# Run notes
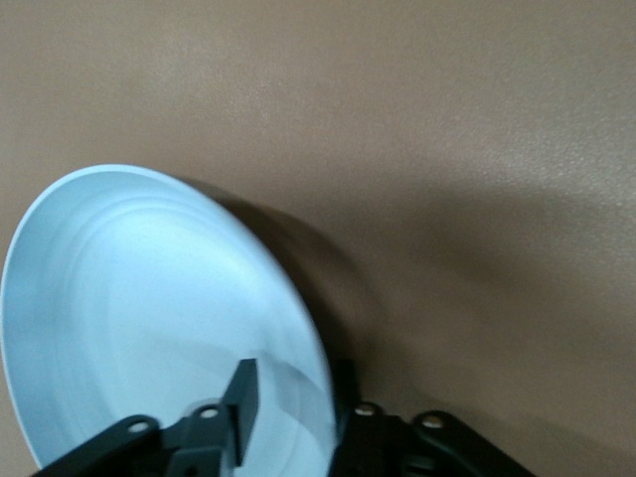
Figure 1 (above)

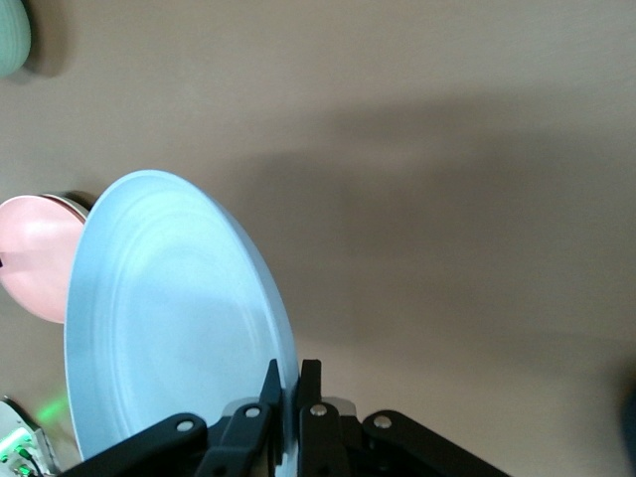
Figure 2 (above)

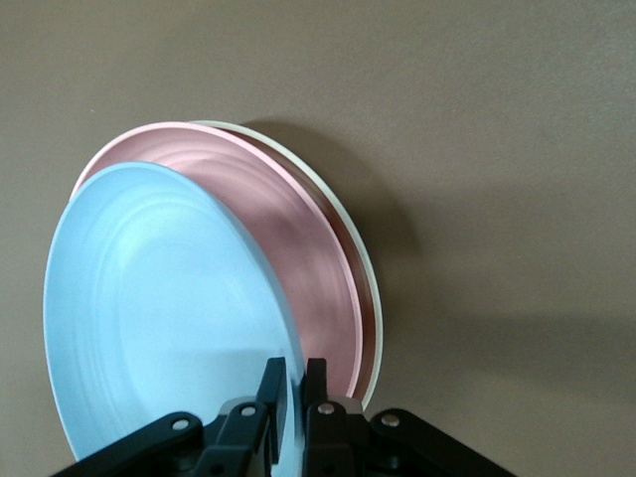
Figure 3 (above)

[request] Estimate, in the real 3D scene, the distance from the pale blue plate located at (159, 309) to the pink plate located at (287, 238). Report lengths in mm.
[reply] 86 mm
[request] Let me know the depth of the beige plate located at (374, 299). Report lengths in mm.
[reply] 187 mm
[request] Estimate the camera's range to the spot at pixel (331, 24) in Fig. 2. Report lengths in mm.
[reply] 317 mm
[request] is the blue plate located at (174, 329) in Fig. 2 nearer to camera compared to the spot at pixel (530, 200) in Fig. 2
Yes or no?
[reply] yes
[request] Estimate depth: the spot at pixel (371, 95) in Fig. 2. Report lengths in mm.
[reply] 324 mm
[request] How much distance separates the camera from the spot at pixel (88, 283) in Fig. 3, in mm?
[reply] 229 mm
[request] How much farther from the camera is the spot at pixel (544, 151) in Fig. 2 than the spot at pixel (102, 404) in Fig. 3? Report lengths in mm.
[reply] 49 mm
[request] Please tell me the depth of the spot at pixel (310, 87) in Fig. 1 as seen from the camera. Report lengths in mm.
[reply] 159 mm
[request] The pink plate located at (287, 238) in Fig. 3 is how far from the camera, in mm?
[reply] 202 mm
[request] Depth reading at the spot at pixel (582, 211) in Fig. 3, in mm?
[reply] 151 mm
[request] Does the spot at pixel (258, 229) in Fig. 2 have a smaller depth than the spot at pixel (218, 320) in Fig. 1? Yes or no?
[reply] no
